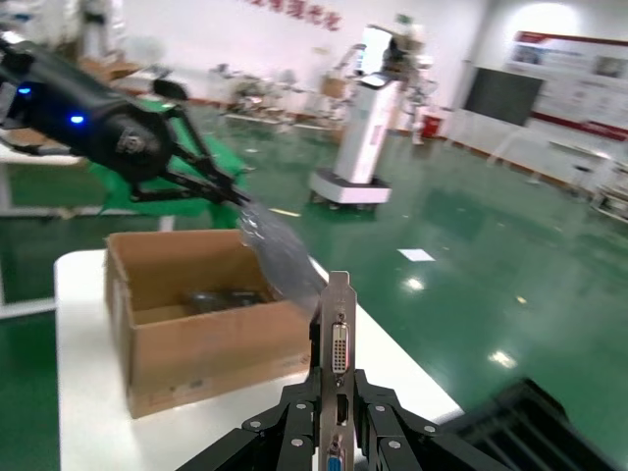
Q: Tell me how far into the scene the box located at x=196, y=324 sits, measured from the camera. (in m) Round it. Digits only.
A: 0.5
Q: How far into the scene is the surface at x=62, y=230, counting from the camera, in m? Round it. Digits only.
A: 2.2
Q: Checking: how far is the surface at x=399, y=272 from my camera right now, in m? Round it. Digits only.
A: 2.7
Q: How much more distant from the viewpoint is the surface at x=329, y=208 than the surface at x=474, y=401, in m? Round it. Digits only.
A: 1.8
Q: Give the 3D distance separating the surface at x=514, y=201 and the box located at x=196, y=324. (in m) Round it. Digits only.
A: 5.6
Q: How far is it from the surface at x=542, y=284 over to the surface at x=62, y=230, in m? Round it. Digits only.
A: 3.4
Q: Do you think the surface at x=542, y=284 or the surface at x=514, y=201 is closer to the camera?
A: surface at x=542, y=284
